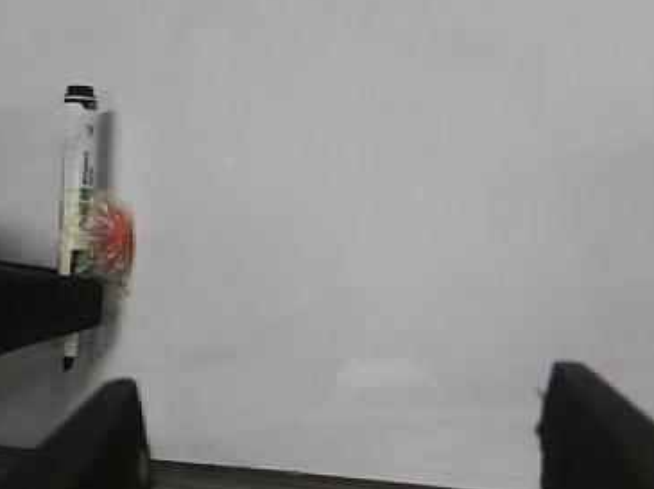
Q1. How far away from the fingertips is the marker located at [79, 106]?
A1. about 358 mm

